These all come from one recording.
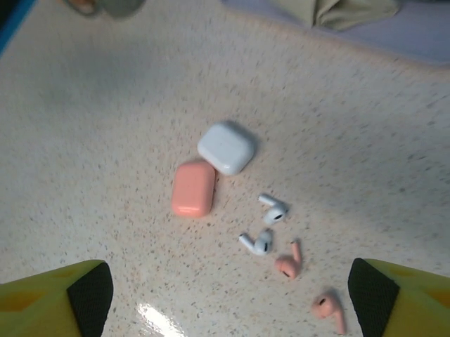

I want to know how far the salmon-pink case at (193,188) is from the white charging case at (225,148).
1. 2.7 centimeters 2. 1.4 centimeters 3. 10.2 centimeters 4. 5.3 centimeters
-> 4
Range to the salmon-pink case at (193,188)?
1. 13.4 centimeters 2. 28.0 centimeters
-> 2
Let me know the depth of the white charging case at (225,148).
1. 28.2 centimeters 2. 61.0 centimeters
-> 1
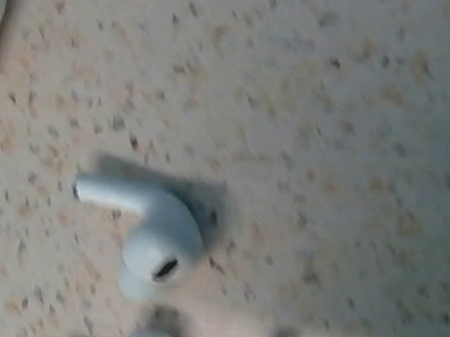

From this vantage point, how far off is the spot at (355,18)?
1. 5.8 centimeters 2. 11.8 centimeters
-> 2
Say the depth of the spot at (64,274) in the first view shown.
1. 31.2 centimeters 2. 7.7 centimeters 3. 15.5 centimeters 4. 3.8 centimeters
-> 2
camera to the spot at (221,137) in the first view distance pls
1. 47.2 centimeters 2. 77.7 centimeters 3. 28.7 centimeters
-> 3
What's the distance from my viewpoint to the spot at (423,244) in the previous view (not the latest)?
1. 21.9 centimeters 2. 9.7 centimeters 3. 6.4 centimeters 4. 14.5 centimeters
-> 1
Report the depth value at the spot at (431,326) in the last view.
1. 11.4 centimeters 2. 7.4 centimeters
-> 1
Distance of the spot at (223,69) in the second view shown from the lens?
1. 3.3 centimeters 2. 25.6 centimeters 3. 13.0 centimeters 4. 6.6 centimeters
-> 3
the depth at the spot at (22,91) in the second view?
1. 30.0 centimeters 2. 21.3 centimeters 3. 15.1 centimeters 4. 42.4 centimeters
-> 3
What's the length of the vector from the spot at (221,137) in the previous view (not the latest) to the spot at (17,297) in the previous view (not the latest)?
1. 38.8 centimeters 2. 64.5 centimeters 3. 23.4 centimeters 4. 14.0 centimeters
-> 3
